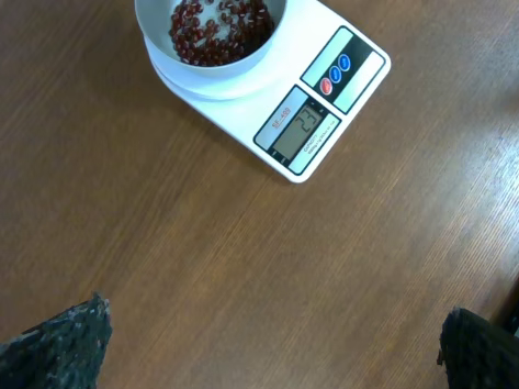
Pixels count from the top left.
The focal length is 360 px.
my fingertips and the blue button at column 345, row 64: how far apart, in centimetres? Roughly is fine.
30 centimetres

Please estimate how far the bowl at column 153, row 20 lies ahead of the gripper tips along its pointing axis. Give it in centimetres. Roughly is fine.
26 centimetres

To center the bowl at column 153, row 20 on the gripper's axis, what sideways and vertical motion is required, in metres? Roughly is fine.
0.11 metres to the left, then 0.08 metres up

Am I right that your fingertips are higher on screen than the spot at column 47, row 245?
no

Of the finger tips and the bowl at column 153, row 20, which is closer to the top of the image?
the bowl at column 153, row 20

